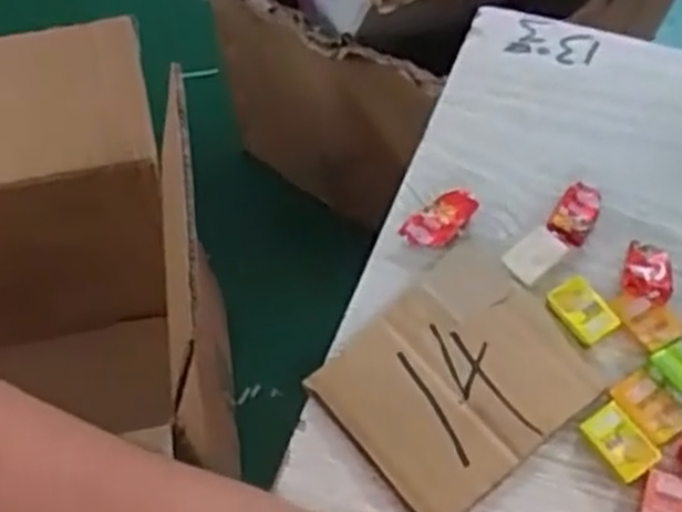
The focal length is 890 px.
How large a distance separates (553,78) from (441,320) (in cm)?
14.9

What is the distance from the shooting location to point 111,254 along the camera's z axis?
0.995 m

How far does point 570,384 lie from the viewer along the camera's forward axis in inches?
13.31

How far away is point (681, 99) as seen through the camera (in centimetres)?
40.5

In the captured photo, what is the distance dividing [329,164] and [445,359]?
2.416ft

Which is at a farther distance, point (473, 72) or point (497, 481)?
point (473, 72)

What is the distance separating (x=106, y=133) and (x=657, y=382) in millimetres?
748

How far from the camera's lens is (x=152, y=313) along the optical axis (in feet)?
3.636

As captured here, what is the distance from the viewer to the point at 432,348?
0.345 m

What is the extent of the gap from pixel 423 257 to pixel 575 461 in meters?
0.103

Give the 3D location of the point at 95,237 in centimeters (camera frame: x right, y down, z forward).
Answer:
(-26.3, -2.0, 96.0)

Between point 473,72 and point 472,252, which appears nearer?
point 472,252

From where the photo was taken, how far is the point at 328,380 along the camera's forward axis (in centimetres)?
34.2

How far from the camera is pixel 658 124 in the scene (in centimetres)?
40.2

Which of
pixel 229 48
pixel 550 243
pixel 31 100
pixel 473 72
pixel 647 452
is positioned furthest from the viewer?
pixel 229 48

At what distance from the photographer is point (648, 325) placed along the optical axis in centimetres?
34.2

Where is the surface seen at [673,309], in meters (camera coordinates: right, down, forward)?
(0.134, 0.022, 0.355)

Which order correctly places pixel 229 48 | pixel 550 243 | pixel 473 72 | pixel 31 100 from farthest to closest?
1. pixel 229 48
2. pixel 31 100
3. pixel 473 72
4. pixel 550 243

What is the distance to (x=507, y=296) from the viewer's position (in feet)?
1.165

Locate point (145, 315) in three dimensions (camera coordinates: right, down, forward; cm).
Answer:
(-24.2, 7.3, 110.7)

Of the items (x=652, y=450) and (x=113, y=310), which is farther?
(x=113, y=310)

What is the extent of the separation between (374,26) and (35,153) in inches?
15.14

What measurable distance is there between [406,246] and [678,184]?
0.123 meters
